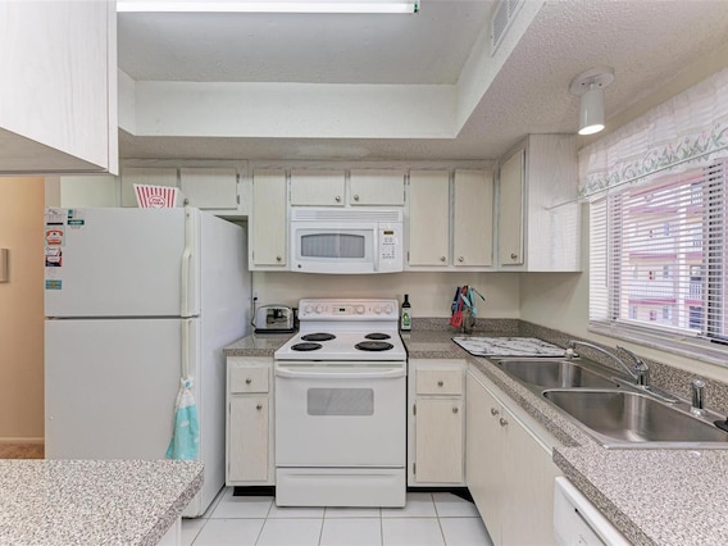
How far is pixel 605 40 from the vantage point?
112 centimetres

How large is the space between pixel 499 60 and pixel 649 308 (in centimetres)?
123

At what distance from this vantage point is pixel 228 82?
1.94 m

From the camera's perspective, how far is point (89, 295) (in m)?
1.72

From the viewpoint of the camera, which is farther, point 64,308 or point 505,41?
point 64,308

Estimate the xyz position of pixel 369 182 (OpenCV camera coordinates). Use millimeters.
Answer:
(42, -630, 2340)

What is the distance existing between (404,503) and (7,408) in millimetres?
3033

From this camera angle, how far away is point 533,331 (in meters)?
2.31

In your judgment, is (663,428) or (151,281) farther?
(151,281)

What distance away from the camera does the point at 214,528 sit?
1776mm

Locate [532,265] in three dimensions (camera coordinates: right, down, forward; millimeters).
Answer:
(971, -40, 1912)

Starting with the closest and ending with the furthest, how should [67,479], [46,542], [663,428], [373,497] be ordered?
1. [46,542]
2. [67,479]
3. [663,428]
4. [373,497]

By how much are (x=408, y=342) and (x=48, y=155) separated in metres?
1.86

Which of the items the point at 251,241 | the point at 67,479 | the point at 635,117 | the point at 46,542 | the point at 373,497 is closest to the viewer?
the point at 46,542

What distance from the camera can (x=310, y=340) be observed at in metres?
2.20

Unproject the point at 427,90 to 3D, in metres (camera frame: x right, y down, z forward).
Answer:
(0.37, -1.05, 1.93)

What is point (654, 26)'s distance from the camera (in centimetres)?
105

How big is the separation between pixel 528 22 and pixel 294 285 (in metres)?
2.10

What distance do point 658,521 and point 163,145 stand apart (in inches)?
104

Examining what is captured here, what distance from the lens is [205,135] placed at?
77.4 inches

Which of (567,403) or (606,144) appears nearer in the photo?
(567,403)

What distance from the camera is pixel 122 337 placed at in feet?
5.63

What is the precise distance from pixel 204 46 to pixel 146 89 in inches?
22.3
